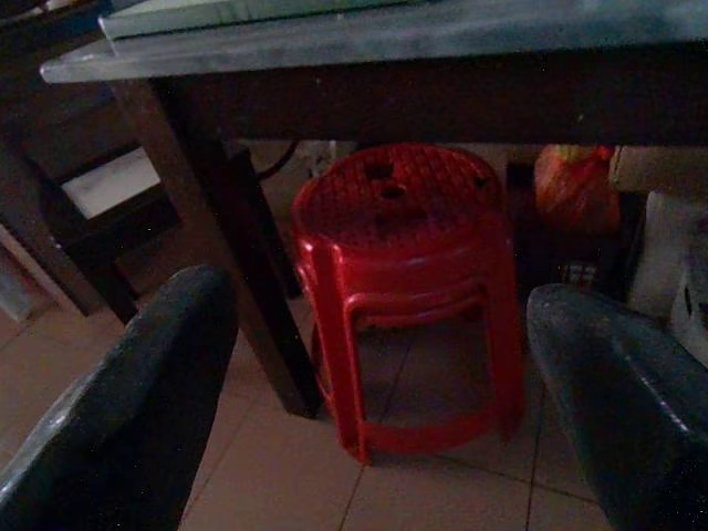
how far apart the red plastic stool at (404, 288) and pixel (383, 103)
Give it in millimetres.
240 mm
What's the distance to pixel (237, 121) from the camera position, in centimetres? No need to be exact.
45 cm
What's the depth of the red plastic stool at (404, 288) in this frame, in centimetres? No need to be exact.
54 cm
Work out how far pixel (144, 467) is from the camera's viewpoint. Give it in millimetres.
62 mm
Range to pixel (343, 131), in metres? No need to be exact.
0.40 m
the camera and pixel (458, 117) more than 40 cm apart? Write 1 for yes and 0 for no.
0
